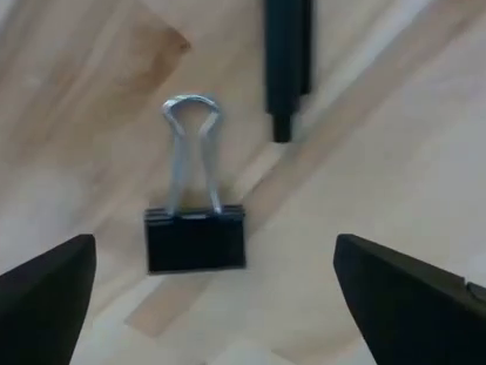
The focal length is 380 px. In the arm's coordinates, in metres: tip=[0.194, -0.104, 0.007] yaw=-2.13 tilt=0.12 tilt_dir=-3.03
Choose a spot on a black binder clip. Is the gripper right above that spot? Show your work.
Black binder clip: at (195, 236)
Going straight down, the gripper lands at: (212, 208)
Offset right in the picture ≈ -0.007 m
Offset up in the picture ≈ -0.010 m
Picture right, in the arm's axes = (cos(yaw), sin(yaw)) = (cos(-2.13), sin(-2.13)) = (-0.531, -0.848)
Picture up, in the arm's axes = (-sin(yaw), cos(yaw)) = (0.848, -0.531)
Move = offset right × picture right + offset up × picture up = -0.007 × (-0.531, -0.848) + (-0.010) × (0.848, -0.531) = (-0.005, 0.011) m
New position = tip + move = (0.194, -0.104) + (-0.005, 0.011) = (0.189, -0.093) m
Length of the move = √((-0.005)² + 0.011²) = 0.012 m
Lined up (within 0.02 m)? 0.012 < 0.02, so yes
